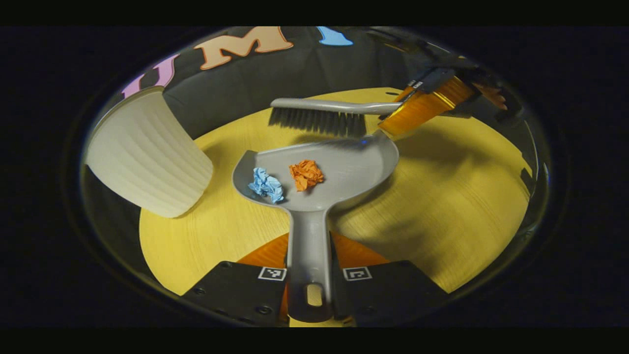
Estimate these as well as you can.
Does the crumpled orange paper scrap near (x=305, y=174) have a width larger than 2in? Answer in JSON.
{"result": false}
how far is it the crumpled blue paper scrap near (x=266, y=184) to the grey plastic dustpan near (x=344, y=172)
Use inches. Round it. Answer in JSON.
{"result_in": 4}
